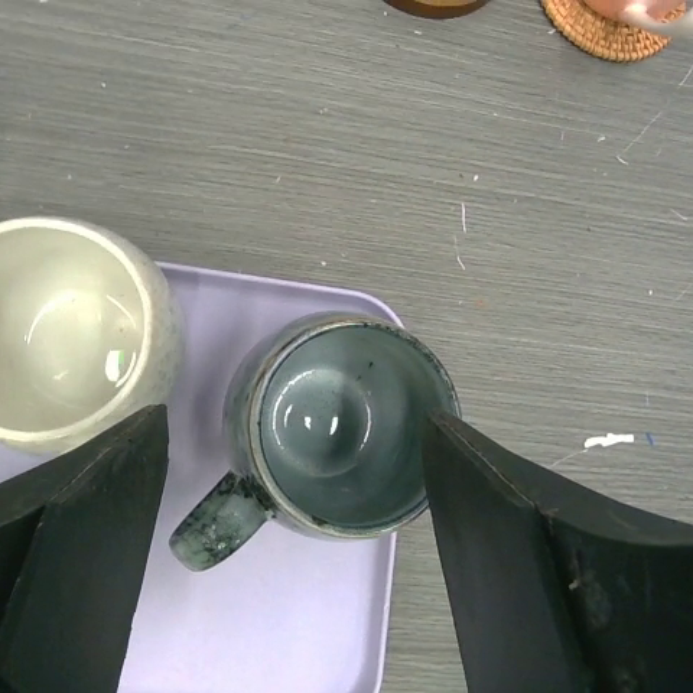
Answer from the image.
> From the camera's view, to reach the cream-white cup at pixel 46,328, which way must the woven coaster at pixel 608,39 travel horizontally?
left
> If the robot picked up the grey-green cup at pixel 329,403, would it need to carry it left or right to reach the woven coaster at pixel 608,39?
right
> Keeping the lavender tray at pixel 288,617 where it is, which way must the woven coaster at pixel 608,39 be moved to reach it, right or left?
left
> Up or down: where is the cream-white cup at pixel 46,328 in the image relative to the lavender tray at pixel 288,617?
up
